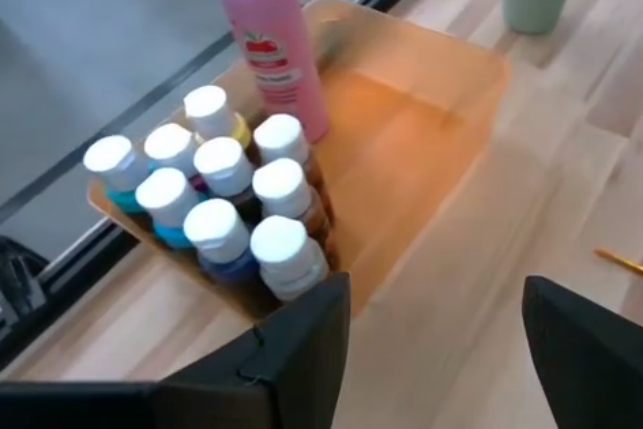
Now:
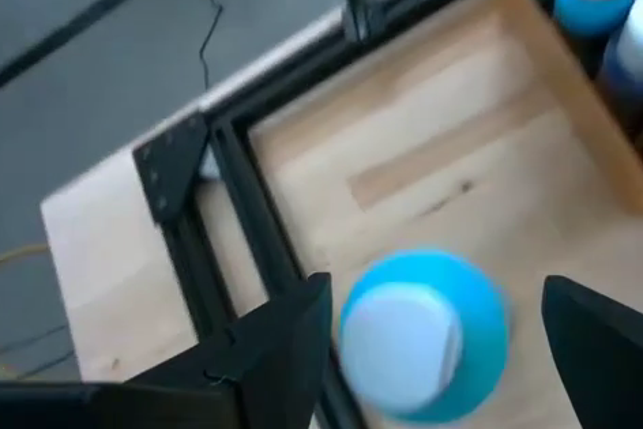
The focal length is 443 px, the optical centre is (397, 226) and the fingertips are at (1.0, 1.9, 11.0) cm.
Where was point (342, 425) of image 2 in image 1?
out of view
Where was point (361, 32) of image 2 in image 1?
[22, 312]
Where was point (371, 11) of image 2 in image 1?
[29, 292]
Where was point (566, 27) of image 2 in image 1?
[172, 247]
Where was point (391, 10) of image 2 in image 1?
[55, 284]
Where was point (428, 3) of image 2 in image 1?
[88, 268]
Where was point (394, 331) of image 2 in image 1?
out of view
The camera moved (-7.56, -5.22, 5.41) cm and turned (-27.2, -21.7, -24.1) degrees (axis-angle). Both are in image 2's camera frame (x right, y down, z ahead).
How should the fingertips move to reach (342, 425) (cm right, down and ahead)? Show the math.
Same point in image 1: out of view, so can't triangulate
Depth by eye ≈ 24.6 cm
Right of the camera ≈ -3.1 cm
Down from the camera ≈ 11.2 cm
From the fingertips = (right, down, depth) - fingertips = (-3.1, 11.2, 24.6) - (1.0, 1.9, 11.0) = (-4.1, 9.3, 13.6) cm
Is that point where the fingertips would close? no
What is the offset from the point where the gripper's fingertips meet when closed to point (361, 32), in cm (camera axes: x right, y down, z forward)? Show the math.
Same point in image 1: (22, 312)
Lens distortion: small
Without the rotation = (22, 312) rotated by (27.2, 21.7, 24.1) degrees = (266, -7)
Parallax in x = 266 - 361 = -95 px
Pixels from centre = 266 - 397 = -131 px
Depth = (focal length × move right - pixels from centre × move ahead) / parallax = (443 × (-7.56) - (-131) × 5.41) / (-95) = (-3349.08 - (-708.71)) / (-95) = -2640.37 / (-95) = 27.8 cm
Right of the camera = (x - centre x) × depth / focal length = (361 - 397) × 27.8 / 443 = -2.3 cm
Down from the camera = (y - centre y) × depth / focal length = (32 - 226) × 27.8 / 443 = -12.2 cm
From the fingertips = (right, down, depth) - fingertips = (-2.3, -12.2, 27.8) - (1.0, 1.9, 11.0) = (-3.3, -14.1, 16.8) cm
Is that point where the fingertips would close? no
